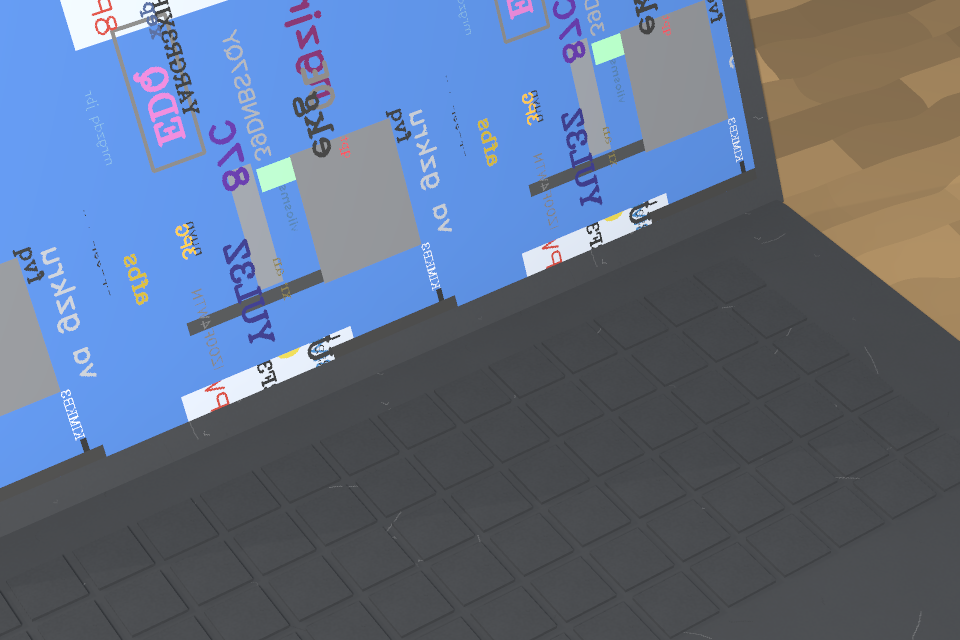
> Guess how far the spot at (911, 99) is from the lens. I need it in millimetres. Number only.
734
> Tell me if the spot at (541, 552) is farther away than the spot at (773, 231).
no
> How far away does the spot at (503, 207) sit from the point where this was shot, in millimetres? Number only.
617
